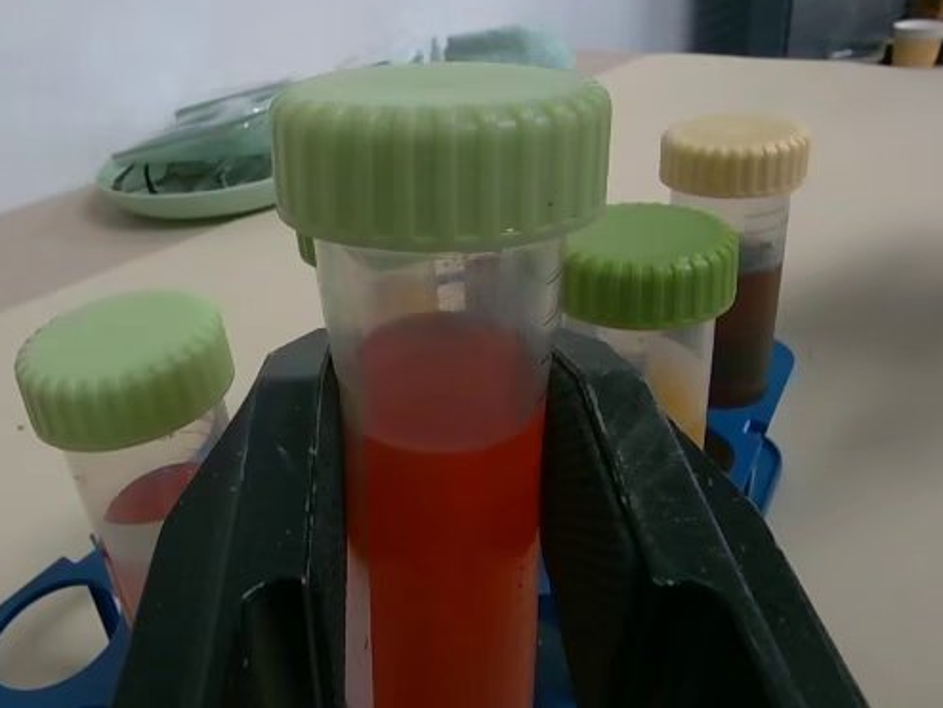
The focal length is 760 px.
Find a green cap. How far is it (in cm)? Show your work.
Pixel: (119, 373)
Edges: (24, 404), (225, 337)
Size in the image = sqrt((225 - 24)**2 + (404 - 337)**2) = 212 px
Physical size ~ 3.4 cm
Distance from the camera = focal length * physical size / size in the image = 760 * 3.4 / 212 = 12.2 cm
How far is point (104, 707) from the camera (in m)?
0.148
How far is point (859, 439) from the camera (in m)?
0.246
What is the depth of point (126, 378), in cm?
11.6
